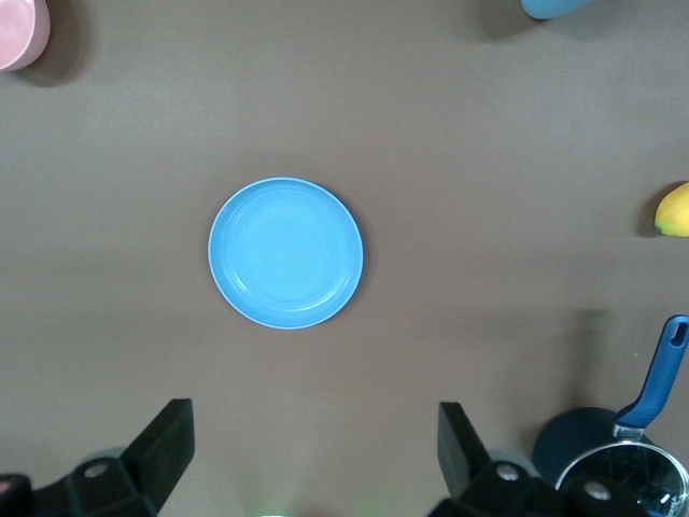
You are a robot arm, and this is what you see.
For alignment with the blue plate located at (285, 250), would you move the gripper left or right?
Left.

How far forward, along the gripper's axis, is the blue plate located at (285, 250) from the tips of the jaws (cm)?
39.4cm.

